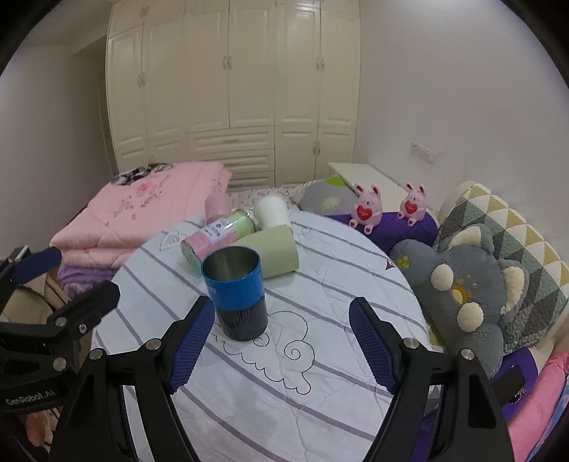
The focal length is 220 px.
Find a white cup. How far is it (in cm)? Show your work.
Position in the image: (272, 211)
Endpoints: (253, 213), (287, 210)
Size in the image = sqrt((287 - 253)^2 + (213 - 210)^2) = 34 px
Real size: about 6.6 cm
Distance from the camera = focal length * real size / size in the image = 220 * 6.6 / 34 = 42.7 cm
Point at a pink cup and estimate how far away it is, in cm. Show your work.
Position in the image: (217, 207)
Endpoints: (204, 208), (232, 207)
Size in the image = sqrt((232 - 204)^2 + (208 - 207)^2) = 28 px
Real size: about 6.0 cm
Distance from the camera = focal length * real size / size in the image = 220 * 6.0 / 28 = 47.1 cm
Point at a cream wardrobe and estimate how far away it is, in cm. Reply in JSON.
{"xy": [231, 88], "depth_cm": 147.7}
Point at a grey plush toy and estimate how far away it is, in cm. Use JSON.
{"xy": [465, 284], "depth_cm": 50.1}
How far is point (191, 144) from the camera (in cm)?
169.8
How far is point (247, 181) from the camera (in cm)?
199.6
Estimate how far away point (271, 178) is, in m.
2.023
